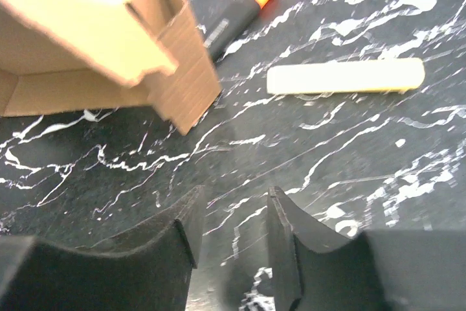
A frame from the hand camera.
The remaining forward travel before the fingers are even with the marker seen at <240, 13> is 7.2 inches.
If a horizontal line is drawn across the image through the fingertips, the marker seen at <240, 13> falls above it.
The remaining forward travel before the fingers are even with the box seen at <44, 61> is 5.4 inches.
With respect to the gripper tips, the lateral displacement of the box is 6.6 inches to the left.
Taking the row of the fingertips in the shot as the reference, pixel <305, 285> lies below it.
